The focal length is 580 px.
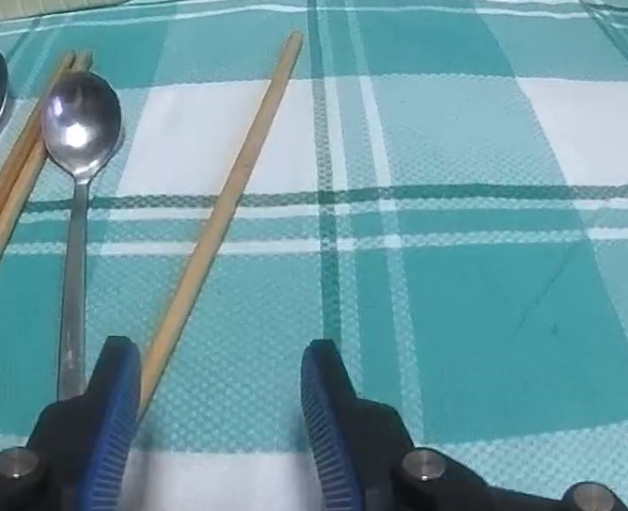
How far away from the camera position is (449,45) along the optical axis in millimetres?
280

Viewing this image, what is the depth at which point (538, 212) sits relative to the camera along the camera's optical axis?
20.6cm

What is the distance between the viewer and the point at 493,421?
0.154 meters

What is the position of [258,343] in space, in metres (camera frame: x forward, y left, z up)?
(0.171, 0.016, -0.026)

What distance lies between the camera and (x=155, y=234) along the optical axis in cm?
19.8

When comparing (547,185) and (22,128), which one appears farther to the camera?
(22,128)

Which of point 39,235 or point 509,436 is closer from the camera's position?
point 509,436

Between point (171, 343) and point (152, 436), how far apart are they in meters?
0.030

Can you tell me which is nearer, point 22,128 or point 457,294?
point 457,294

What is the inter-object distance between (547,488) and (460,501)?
8.1 centimetres

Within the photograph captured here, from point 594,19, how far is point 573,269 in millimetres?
208

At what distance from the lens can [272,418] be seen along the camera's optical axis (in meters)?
0.155

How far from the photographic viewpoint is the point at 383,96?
0.823ft

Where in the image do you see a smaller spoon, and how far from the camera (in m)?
[78,189], 0.210 m

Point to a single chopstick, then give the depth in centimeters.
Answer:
(228, 208), 20.6 centimeters

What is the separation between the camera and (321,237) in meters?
0.199

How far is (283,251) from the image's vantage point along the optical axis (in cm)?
19.4

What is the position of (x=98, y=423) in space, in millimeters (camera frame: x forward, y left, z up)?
(90, 35, -29)

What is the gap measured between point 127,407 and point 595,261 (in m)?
0.163
